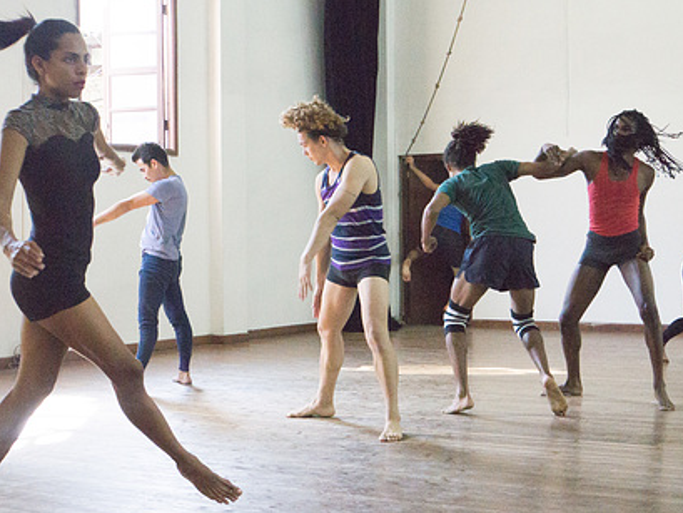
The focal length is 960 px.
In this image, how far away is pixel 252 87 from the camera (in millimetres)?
9092

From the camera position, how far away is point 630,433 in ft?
14.4

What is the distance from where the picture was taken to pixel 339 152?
4380mm

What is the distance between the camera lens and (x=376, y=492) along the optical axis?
334 cm

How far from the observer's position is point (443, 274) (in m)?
10.7

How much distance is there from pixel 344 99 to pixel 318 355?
327 centimetres

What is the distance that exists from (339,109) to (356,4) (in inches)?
43.9

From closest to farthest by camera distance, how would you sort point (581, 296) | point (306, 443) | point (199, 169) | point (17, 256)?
point (17, 256) → point (306, 443) → point (581, 296) → point (199, 169)

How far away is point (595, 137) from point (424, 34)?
2.24 m

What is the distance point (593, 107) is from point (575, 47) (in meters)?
0.64

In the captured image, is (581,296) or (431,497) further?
(581,296)

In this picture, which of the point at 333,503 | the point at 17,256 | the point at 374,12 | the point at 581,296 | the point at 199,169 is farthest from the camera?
the point at 374,12

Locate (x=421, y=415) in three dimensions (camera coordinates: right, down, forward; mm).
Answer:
(407, 807, 4922)

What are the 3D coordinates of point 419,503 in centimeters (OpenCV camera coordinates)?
(26, 81, 318)

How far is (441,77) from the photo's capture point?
10425 mm

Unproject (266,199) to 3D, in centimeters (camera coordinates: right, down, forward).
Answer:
(-73, -55, 932)

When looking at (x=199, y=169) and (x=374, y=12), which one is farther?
(x=374, y=12)

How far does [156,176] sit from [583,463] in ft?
10.6

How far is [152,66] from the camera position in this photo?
8155 millimetres

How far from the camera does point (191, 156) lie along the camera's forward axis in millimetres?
8427

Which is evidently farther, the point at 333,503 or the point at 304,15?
the point at 304,15

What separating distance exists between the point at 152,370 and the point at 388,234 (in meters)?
4.40

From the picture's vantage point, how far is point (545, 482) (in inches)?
137
